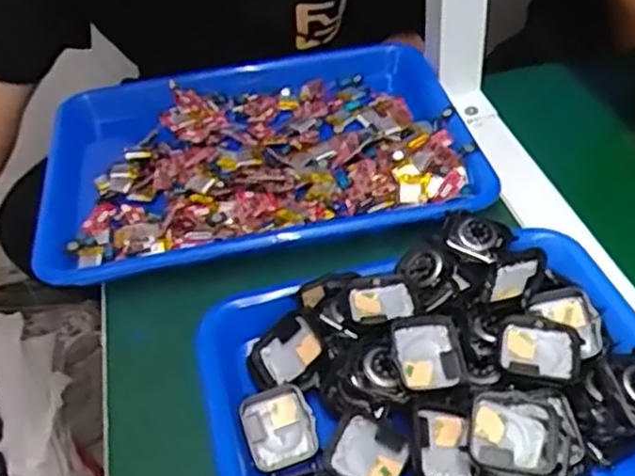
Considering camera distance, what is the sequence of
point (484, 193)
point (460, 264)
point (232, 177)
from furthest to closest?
1. point (232, 177)
2. point (484, 193)
3. point (460, 264)

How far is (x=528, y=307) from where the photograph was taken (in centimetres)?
40.2

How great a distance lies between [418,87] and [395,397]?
355 mm

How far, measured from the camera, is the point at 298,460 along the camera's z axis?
15.19 inches

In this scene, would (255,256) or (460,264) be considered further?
(255,256)

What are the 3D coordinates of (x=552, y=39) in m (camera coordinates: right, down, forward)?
(0.332, -0.281, 1.015)

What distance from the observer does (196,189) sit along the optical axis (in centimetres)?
54.8

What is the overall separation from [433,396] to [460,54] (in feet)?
1.10

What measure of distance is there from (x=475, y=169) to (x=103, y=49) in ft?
2.11

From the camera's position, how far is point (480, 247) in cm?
45.2

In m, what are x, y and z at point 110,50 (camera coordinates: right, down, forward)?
(-0.281, -0.255, 0.973)

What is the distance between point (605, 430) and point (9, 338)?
0.62 m

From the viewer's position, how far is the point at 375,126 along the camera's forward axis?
0.58 m

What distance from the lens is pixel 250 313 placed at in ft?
1.45

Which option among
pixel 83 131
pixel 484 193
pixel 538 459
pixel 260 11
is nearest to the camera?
pixel 538 459

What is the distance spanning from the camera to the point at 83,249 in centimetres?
51.3

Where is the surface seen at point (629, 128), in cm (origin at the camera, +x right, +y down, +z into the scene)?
(48.2, -16.9, 110.8)

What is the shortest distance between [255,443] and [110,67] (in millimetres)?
766

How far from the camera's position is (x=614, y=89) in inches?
41.31

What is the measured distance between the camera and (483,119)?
610 mm

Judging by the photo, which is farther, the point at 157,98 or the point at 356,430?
the point at 157,98

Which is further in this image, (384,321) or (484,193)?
(484,193)

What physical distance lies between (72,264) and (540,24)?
0.79 meters
